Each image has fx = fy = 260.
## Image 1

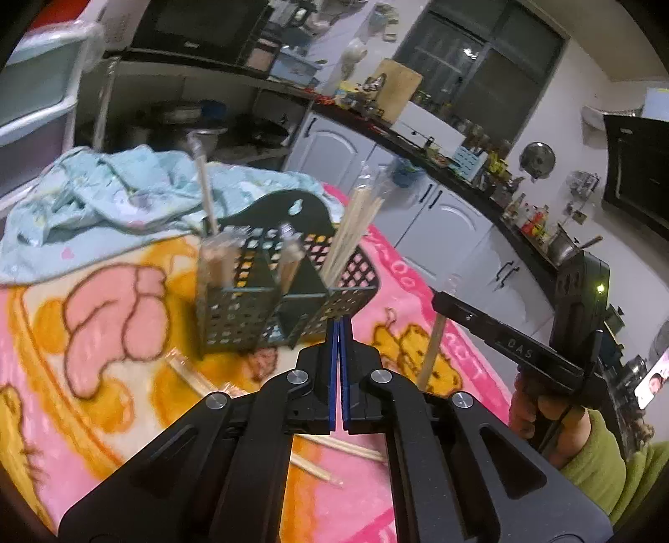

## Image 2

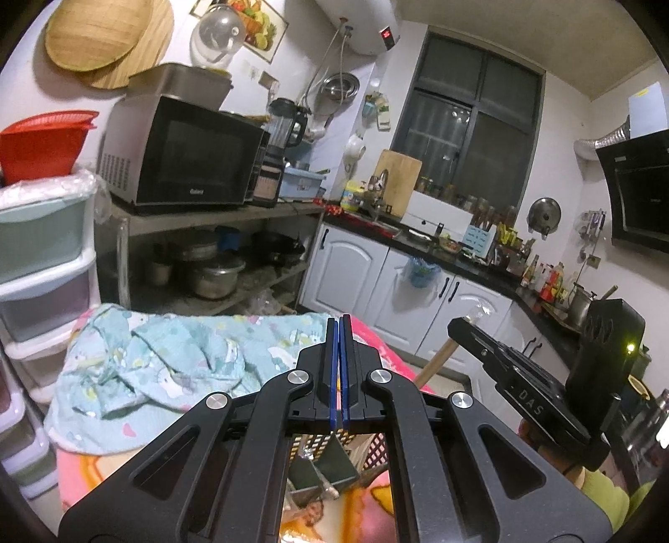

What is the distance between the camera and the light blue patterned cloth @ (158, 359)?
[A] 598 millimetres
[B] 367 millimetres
B

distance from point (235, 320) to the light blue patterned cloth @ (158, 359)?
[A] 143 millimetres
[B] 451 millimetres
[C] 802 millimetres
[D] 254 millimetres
D

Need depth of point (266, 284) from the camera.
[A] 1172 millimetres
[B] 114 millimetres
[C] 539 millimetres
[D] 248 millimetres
A

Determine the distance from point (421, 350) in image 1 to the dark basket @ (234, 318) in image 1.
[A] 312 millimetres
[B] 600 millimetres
A

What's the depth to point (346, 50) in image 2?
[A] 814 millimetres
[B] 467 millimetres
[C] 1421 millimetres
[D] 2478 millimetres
C

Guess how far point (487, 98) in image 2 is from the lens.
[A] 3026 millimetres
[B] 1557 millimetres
B

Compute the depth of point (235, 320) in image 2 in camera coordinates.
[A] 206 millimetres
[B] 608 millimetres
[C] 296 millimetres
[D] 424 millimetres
B

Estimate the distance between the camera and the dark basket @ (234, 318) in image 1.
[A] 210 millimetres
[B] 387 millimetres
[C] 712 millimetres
A

